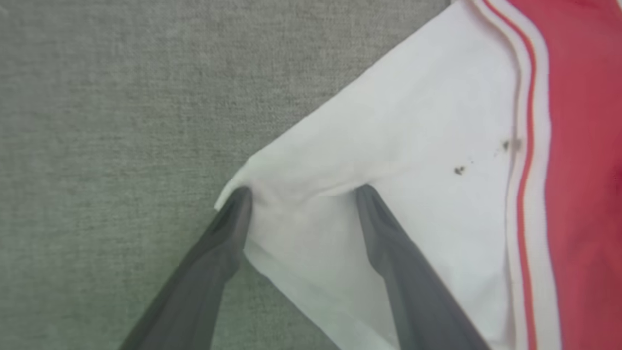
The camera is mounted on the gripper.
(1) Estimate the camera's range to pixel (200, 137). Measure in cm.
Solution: 10.0
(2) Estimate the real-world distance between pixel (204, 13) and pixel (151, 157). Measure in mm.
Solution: 56
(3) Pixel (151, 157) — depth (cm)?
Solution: 9.8
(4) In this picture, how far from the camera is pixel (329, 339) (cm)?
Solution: 11.2
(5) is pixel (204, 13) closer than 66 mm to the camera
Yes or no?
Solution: No
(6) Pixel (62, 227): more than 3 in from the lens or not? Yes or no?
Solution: Yes
